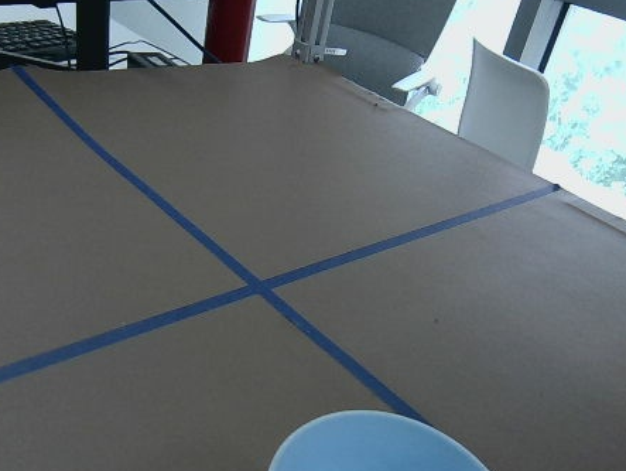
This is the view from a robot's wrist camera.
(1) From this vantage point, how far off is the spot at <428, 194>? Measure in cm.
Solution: 60.6 cm
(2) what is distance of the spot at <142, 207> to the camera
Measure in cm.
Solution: 48.3 cm
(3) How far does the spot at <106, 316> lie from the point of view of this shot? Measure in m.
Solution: 0.368 m
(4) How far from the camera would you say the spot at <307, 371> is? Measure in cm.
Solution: 36.1 cm
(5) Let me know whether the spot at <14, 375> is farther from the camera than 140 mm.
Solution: Yes
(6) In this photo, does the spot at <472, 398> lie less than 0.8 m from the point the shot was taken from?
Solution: Yes
